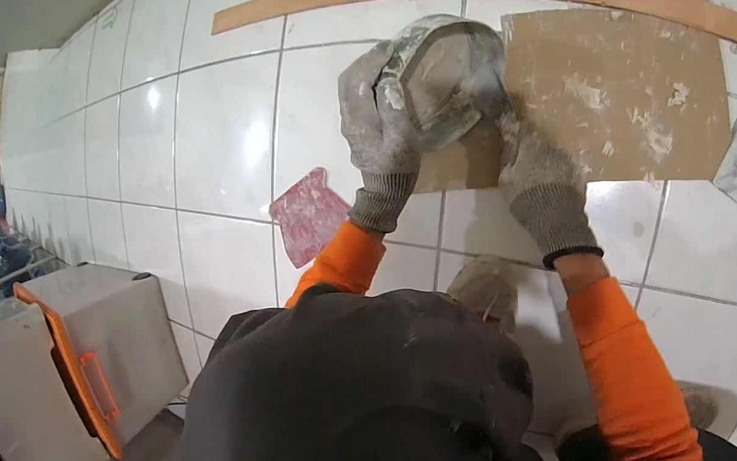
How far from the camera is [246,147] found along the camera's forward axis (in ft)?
2.12

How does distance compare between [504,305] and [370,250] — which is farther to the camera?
[504,305]

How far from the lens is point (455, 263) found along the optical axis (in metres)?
0.53

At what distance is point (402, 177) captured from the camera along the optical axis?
1.236 feet

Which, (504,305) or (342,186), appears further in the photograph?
(342,186)

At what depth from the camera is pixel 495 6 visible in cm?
42.7

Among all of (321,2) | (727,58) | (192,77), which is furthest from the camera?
(192,77)

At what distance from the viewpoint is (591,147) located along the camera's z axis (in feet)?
1.34

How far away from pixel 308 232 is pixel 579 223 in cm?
42.3

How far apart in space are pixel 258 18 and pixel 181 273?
1.870ft

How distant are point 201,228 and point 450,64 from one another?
59.1 centimetres

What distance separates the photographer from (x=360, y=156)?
36.3 centimetres

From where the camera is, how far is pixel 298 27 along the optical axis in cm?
55.7

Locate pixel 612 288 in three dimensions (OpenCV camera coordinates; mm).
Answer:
(232, 53, 304)

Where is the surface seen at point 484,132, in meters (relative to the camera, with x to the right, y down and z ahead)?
(0.143, -0.128, 0.456)

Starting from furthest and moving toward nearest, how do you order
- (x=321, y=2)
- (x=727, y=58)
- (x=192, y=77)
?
(x=192, y=77), (x=321, y=2), (x=727, y=58)

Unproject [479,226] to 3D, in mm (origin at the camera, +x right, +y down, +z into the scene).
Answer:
(152, -6, 504)

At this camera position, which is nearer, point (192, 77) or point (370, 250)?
point (370, 250)

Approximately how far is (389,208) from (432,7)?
12.12 inches

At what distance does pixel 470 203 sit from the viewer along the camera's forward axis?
503 mm

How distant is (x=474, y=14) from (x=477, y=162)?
0.701 feet

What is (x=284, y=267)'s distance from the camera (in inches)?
26.02

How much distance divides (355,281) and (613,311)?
10.16 inches
